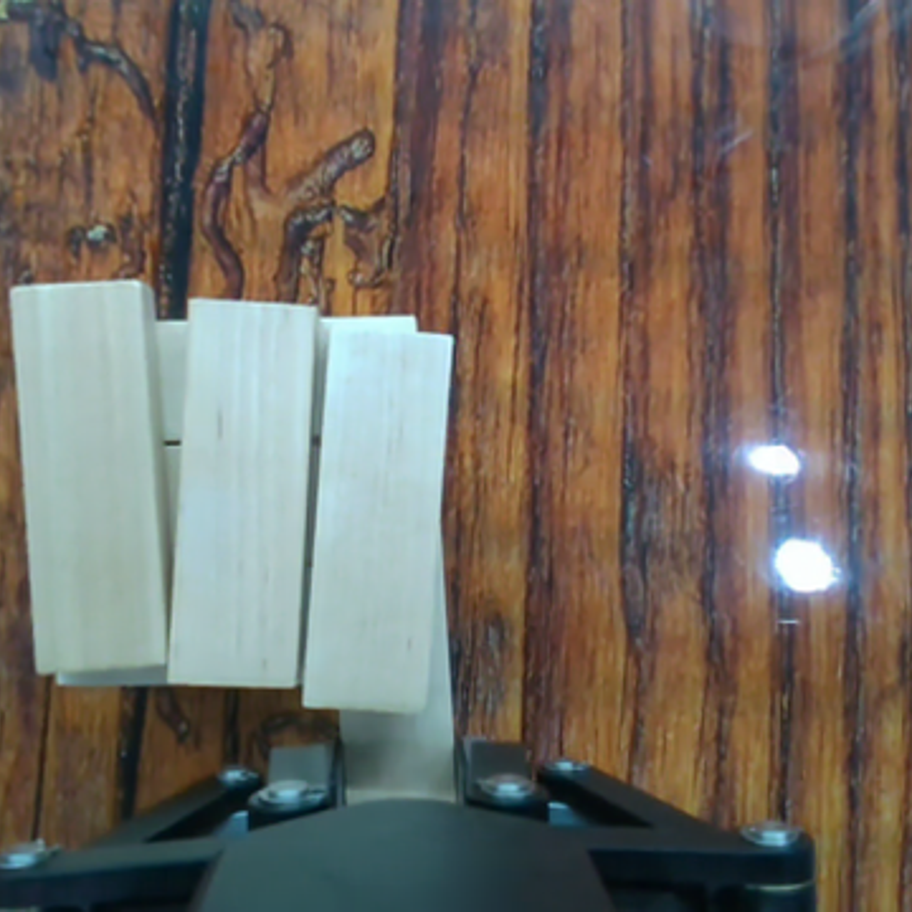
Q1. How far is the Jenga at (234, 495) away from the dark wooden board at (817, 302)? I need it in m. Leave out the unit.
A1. 0.18

